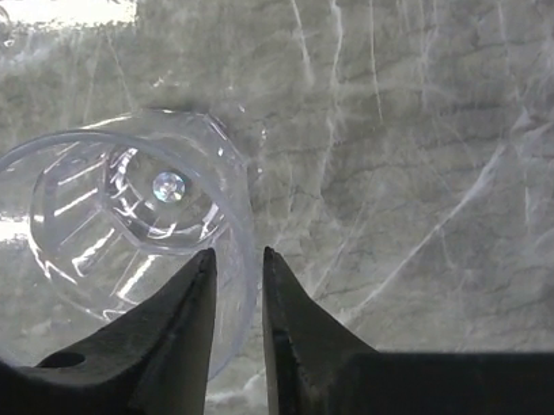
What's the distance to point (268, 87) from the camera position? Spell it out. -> two hundred twelve millimetres
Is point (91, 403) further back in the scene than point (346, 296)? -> nope
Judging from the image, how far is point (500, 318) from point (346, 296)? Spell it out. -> seventy millimetres
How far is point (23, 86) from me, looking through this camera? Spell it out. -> two hundred fourteen millimetres
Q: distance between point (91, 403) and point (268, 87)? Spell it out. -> one hundred eighty-one millimetres
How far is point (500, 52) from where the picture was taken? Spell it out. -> two hundred five millimetres
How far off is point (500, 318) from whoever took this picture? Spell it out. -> two hundred forty-five millimetres
